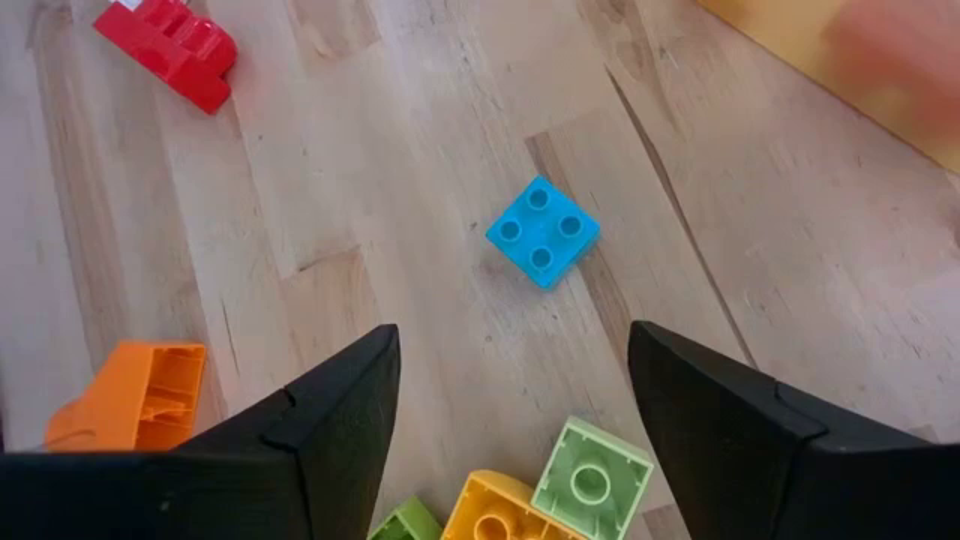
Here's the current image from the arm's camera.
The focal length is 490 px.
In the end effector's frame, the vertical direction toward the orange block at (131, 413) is down.
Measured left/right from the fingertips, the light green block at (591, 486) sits 0.029 m right.
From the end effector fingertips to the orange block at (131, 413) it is 0.192 m.
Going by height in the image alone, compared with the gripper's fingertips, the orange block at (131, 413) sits lower.
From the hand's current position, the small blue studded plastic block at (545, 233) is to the right.
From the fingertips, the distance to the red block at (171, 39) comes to 0.243 m.
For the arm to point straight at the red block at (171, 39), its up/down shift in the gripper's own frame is 0.077 m up.
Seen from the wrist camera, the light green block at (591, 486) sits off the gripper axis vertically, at 0.074 m down.
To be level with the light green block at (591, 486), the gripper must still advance 0.035 m.
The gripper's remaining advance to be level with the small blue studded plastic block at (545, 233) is 0.082 m.
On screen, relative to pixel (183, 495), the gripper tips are higher.
